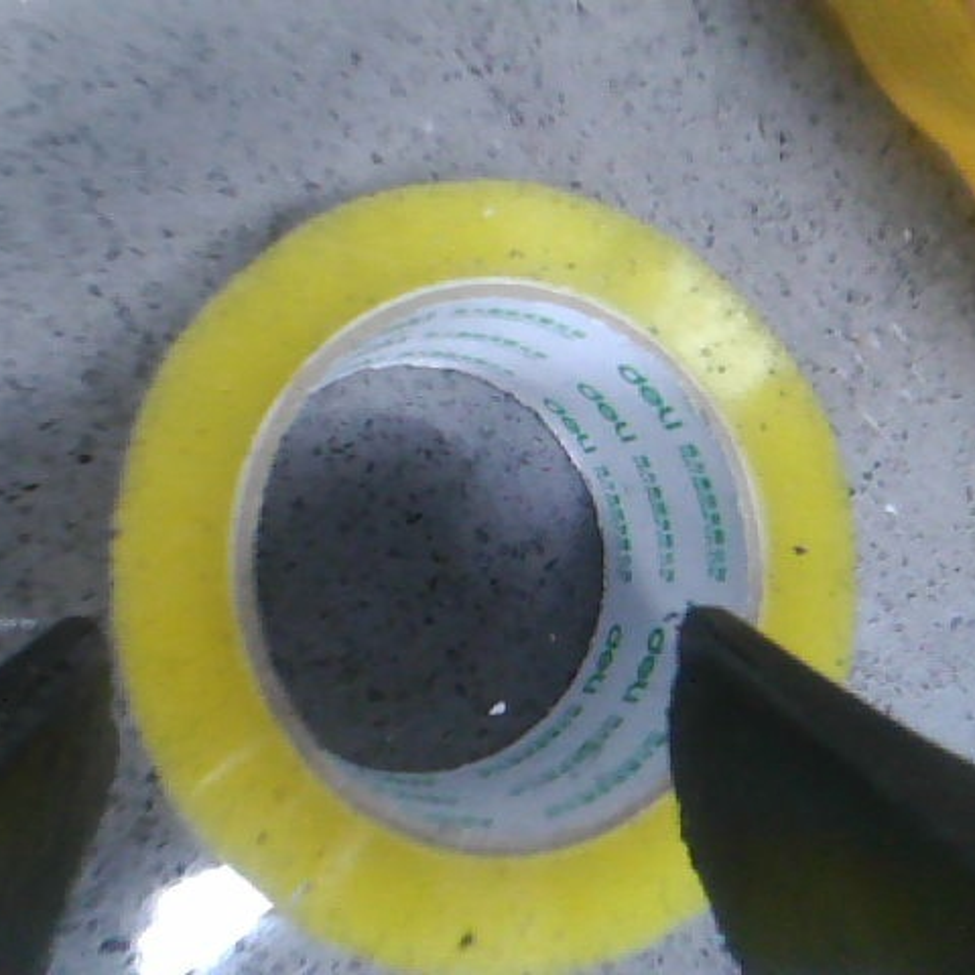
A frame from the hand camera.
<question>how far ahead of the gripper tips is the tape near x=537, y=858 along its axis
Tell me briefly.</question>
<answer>1.3 centimeters.</answer>
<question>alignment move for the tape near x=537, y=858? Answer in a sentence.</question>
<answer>That's 2.1 centimeters right and 3.0 centimeters down.</answer>
